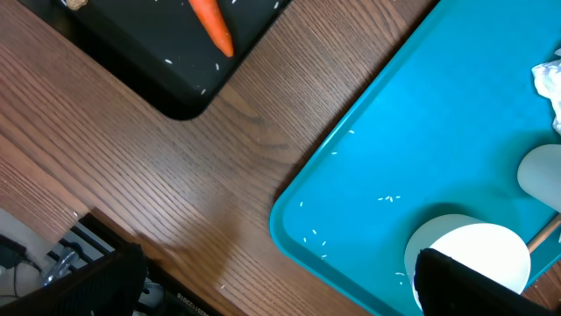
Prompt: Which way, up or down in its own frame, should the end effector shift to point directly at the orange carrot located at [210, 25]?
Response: up

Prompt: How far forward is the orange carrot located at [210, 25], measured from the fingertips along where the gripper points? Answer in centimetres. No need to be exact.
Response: 20 centimetres

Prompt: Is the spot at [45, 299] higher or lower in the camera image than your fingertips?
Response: lower

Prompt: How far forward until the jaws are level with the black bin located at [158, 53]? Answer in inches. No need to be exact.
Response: 8 inches

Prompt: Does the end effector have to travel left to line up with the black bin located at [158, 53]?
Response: yes

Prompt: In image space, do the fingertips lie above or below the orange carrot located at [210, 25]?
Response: below

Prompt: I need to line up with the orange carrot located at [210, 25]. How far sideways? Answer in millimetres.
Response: left 60 millimetres

